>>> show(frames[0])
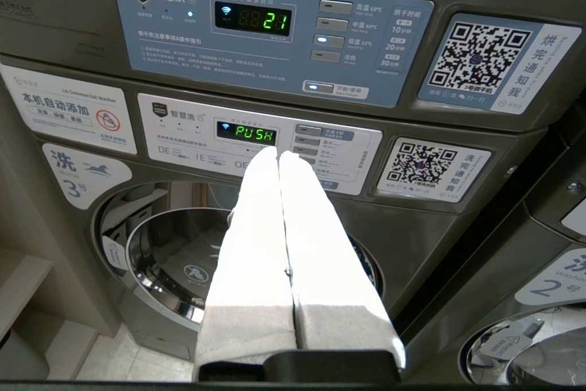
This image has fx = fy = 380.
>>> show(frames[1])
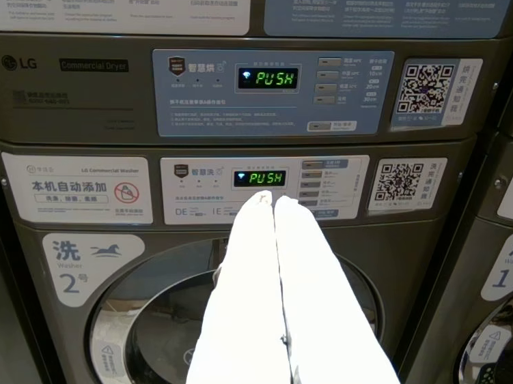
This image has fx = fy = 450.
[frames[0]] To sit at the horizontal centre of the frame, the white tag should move left.
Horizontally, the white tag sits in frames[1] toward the left.
